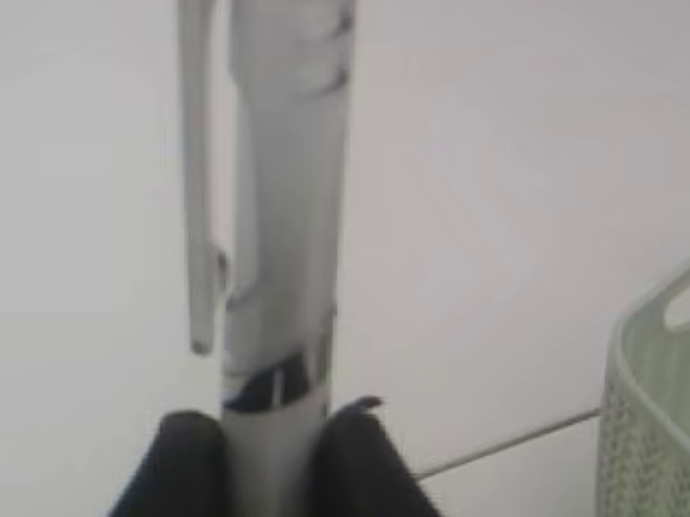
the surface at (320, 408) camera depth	11.1 centimeters.
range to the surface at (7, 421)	35.9 centimeters.
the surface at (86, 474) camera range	34.3 centimeters.
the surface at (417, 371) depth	40.0 centimeters.
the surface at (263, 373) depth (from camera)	10.5 centimeters.
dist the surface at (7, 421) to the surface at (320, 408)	27.5 centimeters.
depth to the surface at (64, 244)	44.9 centimeters.
